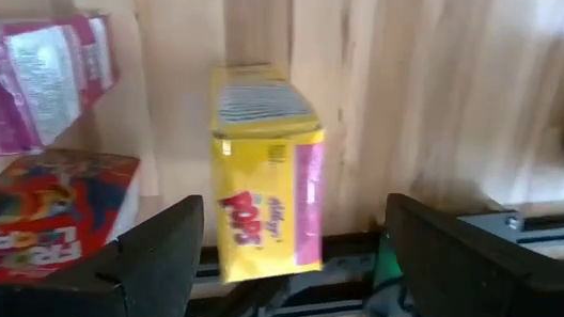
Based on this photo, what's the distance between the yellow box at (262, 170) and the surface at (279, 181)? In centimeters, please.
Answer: 0.8 cm
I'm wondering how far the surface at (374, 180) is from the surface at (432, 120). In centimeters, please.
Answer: Around 6.4 cm, point to point.
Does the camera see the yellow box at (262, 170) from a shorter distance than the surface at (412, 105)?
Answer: yes
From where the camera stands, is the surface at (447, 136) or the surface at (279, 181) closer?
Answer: The surface at (279, 181) is closest.
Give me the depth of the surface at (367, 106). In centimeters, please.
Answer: It's 25.4 cm away.
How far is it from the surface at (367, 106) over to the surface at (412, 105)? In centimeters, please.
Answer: About 3.5 cm apart.
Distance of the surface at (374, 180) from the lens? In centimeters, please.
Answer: I'd say 28.2 cm.
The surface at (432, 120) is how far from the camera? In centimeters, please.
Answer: It's 26.9 cm away.
